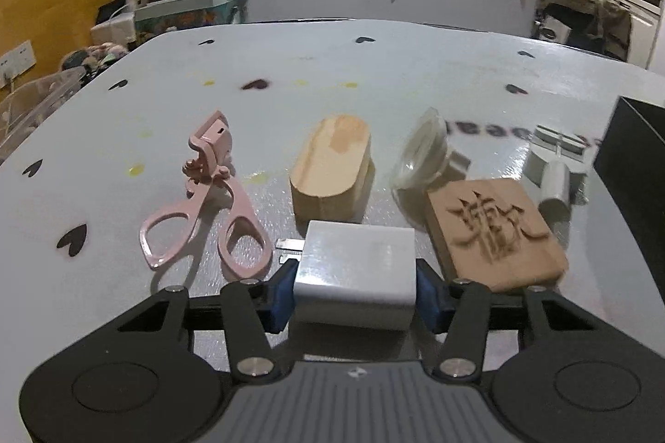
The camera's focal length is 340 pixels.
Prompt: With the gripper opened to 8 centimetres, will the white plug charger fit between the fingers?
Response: yes

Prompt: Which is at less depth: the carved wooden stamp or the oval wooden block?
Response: the carved wooden stamp

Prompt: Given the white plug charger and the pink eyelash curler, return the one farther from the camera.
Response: the pink eyelash curler

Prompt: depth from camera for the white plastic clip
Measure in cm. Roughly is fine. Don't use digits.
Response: twenty centimetres

